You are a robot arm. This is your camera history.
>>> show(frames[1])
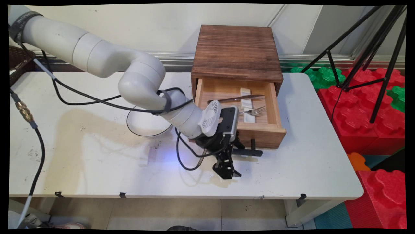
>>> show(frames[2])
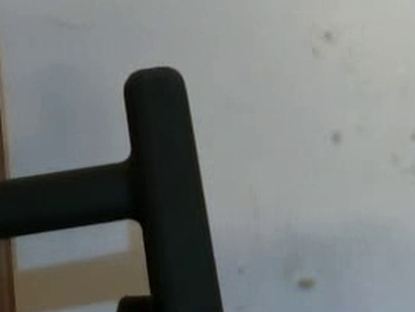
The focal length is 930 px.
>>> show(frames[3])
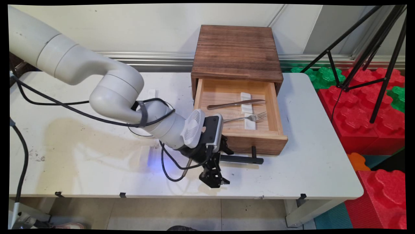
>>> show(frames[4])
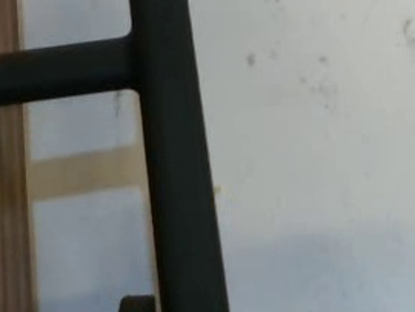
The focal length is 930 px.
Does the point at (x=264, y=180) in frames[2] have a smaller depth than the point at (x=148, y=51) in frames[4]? no
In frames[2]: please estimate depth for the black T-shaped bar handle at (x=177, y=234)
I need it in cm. 18.2 centimetres
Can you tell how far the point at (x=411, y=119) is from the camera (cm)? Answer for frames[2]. 28.3 centimetres
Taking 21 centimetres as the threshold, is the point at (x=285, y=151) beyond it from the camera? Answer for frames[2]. yes
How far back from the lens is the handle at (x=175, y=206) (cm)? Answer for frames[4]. 19.1 centimetres
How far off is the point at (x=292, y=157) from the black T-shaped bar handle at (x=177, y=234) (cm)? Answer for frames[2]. 10.4 centimetres
